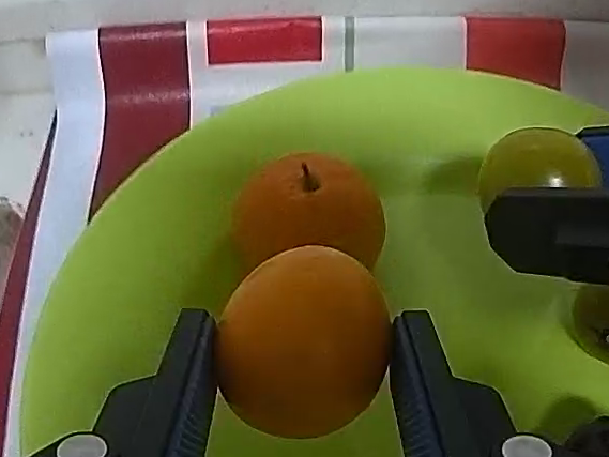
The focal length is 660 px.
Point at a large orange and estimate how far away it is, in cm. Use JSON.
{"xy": [301, 340], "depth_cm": 10.4}
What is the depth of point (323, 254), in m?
0.12
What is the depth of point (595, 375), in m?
0.16
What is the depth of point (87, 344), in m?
0.16
